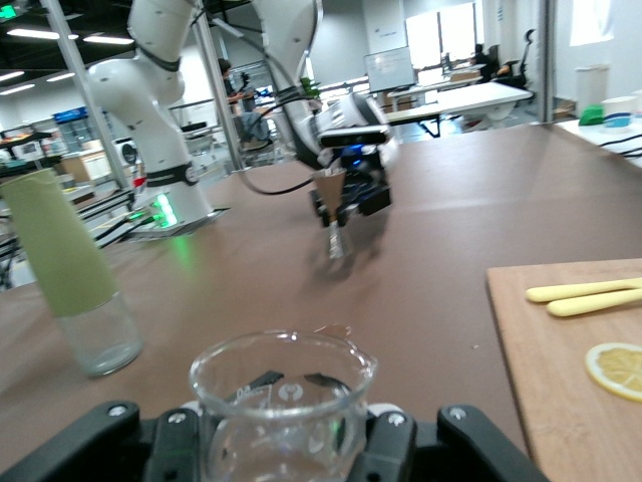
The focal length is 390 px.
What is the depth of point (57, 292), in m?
0.415
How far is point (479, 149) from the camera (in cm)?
113.3
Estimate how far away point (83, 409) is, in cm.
40.3
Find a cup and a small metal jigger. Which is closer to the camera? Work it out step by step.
Cup: pixel (282, 394), depth ≈ 15.9 cm
Small metal jigger: pixel (328, 180), depth ≈ 52.7 cm
Compare the depths: 15.9 < 52.7
Closer to the camera: cup
